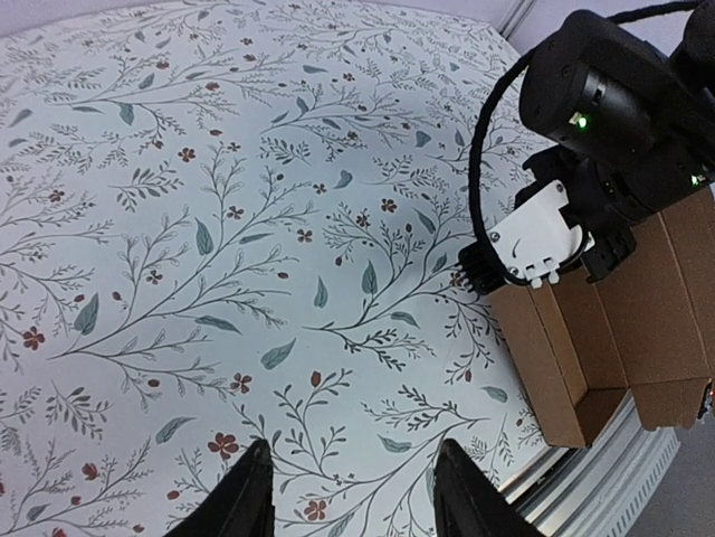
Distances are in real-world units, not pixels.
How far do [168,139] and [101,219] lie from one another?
10.4cm

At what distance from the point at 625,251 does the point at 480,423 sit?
18.3 centimetres

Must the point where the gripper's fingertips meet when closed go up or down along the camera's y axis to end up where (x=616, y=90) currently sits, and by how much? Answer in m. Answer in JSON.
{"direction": "up", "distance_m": 0.131}

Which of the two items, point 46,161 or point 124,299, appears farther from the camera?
point 46,161

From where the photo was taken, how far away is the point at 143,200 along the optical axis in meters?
0.286

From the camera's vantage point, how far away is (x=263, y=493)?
8.1cm

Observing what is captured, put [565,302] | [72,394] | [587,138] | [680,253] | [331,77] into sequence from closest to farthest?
1. [587,138]
2. [72,394]
3. [680,253]
4. [565,302]
5. [331,77]

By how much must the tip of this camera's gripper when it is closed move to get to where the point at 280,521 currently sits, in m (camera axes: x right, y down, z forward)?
(-0.050, 0.122, 0.121)

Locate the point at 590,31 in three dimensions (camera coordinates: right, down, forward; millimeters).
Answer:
(103, -101, 123)

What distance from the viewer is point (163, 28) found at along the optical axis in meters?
0.394

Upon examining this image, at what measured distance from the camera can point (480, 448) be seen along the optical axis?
0.923 ft

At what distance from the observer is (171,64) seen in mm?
367

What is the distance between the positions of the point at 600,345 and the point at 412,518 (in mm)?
241

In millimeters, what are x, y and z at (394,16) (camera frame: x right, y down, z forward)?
(73, -441, 582)

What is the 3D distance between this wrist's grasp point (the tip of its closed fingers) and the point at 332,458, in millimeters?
176

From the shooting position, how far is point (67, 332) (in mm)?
220

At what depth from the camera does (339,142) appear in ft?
1.260

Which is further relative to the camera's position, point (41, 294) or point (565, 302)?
point (565, 302)

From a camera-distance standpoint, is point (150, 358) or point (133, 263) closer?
point (150, 358)

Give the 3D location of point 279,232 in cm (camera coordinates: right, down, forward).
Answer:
(-6.2, -2.6, 31.5)

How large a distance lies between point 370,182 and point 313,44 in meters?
0.247

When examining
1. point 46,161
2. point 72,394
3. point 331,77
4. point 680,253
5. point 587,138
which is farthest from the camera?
point 331,77

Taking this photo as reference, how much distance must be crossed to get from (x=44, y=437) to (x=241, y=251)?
0.212 metres

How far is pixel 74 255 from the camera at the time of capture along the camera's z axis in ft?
0.806

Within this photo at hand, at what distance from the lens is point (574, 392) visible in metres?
0.331

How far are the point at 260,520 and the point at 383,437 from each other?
198mm

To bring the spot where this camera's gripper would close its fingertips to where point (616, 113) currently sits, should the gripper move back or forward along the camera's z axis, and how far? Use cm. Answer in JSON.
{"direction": "forward", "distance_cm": 4.4}
